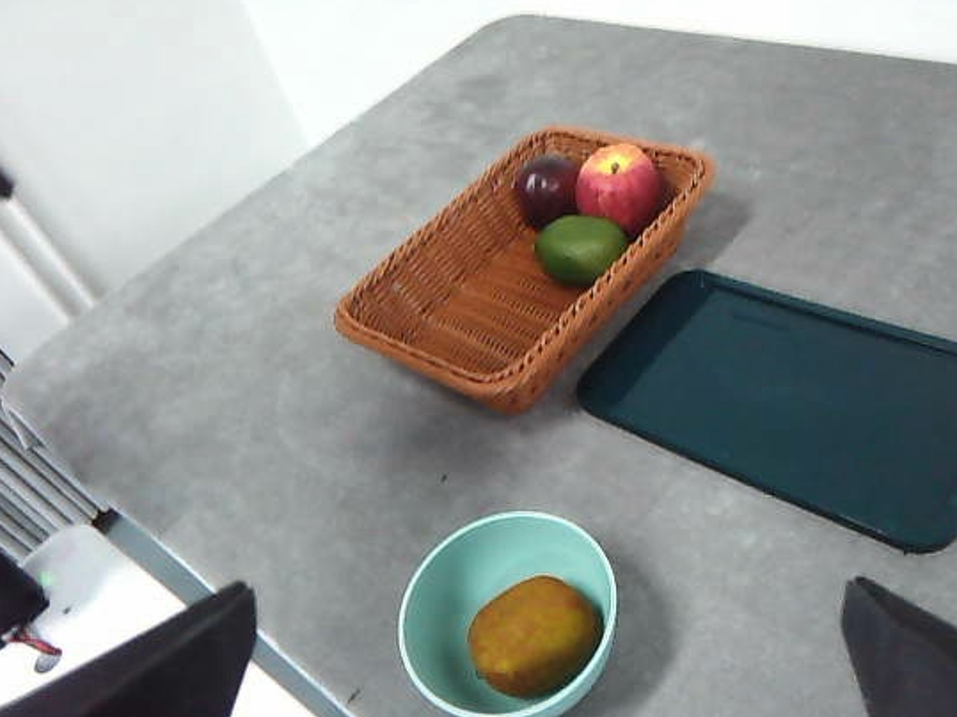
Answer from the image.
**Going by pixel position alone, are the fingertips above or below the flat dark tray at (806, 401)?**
The fingertips appear below the flat dark tray at (806, 401) in the image.

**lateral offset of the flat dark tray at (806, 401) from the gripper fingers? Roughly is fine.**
Maybe 17 cm right.

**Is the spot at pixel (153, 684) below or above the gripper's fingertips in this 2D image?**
In the 2D image, the spot at pixel (153, 684) is below the gripper's fingertips.

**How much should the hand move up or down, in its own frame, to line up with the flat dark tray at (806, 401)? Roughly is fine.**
It's 12 cm down.

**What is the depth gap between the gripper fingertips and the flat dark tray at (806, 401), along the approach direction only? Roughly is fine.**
40 cm or so.

